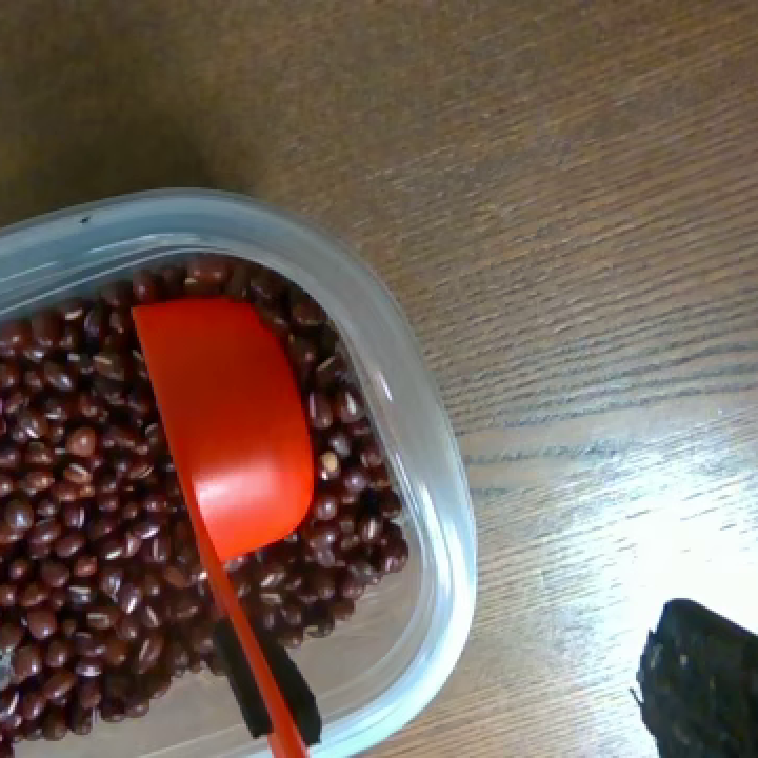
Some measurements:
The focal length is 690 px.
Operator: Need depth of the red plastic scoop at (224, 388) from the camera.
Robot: Approximately 5.5 inches.
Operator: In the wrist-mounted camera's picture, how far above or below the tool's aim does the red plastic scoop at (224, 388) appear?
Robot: Up 0.4 inches.
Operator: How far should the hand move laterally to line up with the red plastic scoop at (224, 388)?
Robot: Left 0.9 inches.
